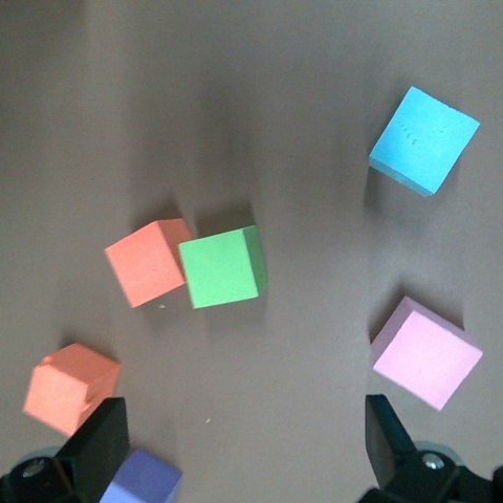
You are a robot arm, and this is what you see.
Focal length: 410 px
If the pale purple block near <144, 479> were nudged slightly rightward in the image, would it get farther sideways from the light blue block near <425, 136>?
no

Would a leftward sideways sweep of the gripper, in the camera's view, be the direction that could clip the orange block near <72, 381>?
yes

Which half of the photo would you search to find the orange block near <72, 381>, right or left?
left

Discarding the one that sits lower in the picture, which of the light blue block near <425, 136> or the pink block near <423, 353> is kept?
the light blue block

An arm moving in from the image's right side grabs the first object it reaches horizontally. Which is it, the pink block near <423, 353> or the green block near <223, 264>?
the pink block

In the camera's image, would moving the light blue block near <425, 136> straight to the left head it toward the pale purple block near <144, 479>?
yes

